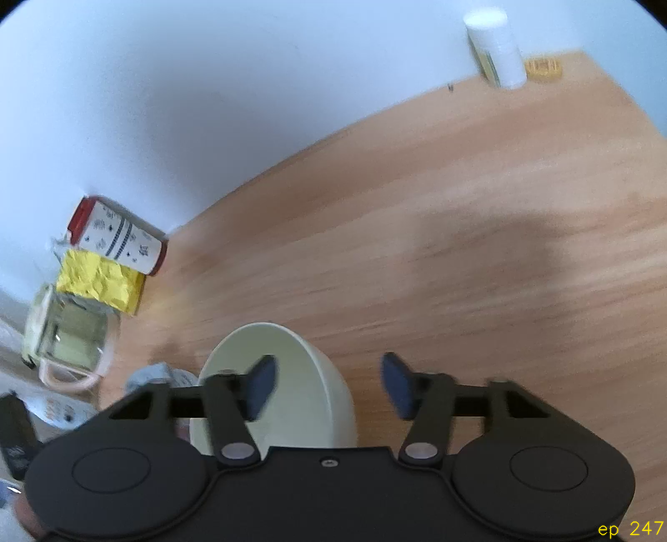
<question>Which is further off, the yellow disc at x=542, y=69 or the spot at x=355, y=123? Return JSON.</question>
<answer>{"result": "spot at x=355, y=123"}</answer>
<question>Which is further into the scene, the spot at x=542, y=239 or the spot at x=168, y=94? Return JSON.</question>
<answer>{"result": "spot at x=168, y=94"}</answer>
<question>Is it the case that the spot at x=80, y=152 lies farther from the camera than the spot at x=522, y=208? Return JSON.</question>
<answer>{"result": true}</answer>
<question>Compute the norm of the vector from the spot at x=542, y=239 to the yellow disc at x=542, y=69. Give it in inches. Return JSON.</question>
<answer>{"result_in": 7.3}</answer>
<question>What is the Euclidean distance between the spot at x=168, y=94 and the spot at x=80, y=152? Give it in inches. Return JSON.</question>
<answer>{"result_in": 7.4}</answer>
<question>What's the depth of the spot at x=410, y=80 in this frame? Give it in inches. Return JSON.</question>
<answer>{"result_in": 9.9}</answer>
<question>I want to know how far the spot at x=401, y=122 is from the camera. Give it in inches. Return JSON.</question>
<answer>{"result_in": 10.4}</answer>
